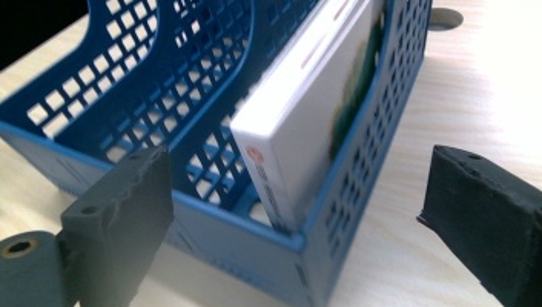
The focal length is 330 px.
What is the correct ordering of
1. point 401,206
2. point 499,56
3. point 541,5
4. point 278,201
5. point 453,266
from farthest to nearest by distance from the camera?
1. point 541,5
2. point 499,56
3. point 401,206
4. point 453,266
5. point 278,201

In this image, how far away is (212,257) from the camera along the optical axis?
0.201 m

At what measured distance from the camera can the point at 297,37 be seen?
0.136 metres

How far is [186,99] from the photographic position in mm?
289

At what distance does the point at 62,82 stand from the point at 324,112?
24.6 centimetres

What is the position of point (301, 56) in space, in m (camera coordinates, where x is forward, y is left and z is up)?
(0.128, -0.012, 0.038)

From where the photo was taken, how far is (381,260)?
0.205 m

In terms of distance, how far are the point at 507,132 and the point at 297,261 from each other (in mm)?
212

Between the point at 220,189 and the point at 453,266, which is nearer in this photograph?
the point at 453,266

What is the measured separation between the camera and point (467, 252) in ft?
0.268

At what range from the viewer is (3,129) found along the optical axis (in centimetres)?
22.1

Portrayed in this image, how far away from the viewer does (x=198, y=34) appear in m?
0.285

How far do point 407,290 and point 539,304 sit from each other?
134mm

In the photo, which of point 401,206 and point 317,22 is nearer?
point 317,22

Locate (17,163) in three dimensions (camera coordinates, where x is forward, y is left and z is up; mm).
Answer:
(344, 265, -10)

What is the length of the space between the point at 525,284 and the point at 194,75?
29.7 centimetres

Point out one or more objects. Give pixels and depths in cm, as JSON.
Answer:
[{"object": "book", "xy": [312, 112], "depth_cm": 12.6}]

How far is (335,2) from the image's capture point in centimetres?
14.9
